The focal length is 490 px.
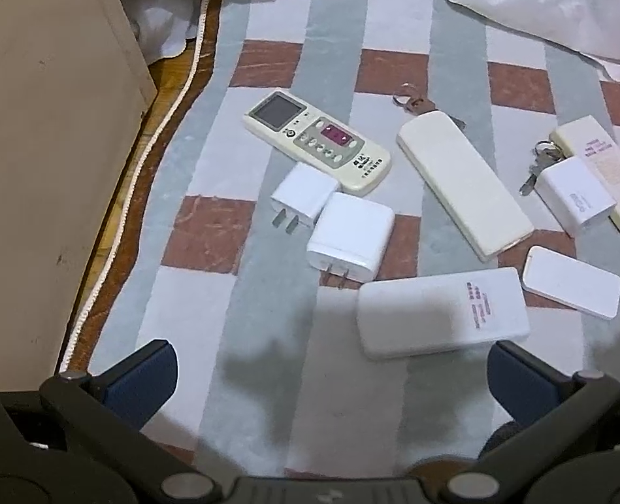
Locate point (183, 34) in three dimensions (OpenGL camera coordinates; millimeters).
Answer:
(-149, 251, -514)

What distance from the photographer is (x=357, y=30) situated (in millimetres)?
491

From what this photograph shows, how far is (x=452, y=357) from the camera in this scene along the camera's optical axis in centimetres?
33.2

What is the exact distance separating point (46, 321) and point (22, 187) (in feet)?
0.344

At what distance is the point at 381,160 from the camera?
1.308 feet

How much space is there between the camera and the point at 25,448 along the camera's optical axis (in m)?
0.065

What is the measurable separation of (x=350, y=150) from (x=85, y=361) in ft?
0.915

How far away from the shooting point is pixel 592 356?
31.7cm

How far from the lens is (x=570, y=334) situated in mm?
328

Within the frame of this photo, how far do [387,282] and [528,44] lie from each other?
33.8cm

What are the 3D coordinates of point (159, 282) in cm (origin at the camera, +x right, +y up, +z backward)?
(-12.1, -2.5, -38.0)

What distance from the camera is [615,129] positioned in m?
0.415

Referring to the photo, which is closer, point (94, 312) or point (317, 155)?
point (94, 312)

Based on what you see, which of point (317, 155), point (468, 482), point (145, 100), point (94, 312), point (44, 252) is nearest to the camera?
point (468, 482)

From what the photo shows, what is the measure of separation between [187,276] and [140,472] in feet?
1.061

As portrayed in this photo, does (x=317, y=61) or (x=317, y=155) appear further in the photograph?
(x=317, y=61)

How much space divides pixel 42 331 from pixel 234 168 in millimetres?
217

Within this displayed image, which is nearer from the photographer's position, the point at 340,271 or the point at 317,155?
the point at 340,271

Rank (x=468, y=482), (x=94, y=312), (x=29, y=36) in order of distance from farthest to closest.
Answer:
(x=94, y=312), (x=29, y=36), (x=468, y=482)

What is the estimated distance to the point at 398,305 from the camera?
337mm

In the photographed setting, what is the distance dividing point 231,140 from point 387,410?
10.91 inches

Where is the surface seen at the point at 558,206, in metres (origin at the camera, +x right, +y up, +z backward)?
(0.204, 0.036, -0.364)

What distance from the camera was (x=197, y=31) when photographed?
511 millimetres
